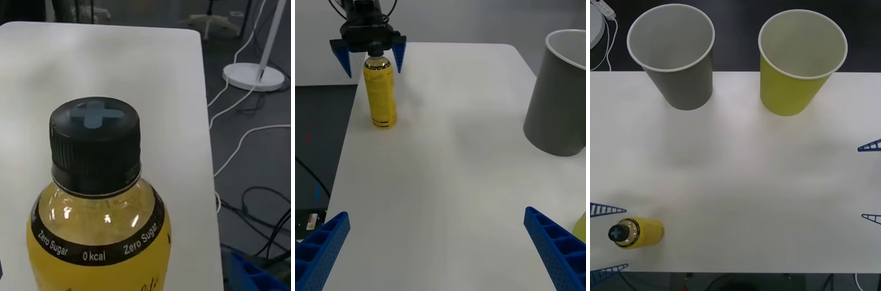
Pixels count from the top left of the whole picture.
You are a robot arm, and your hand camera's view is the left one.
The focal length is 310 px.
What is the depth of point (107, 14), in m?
3.81
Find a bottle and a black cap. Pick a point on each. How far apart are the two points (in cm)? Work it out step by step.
Bottle: pixel (97, 274), depth ≈ 10.9 cm
Black cap: pixel (95, 141), depth ≈ 9.1 cm
Offset in the image plane ≈ 4.5 cm
Depth offset = 10.9 - 9.1 = 1.8 cm
Straight-line distance = √(offset in the image plane² + depth offset²) = √(4.5² + 1.8²) = 4.8 cm
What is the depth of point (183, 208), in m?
0.35
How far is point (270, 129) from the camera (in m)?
1.84
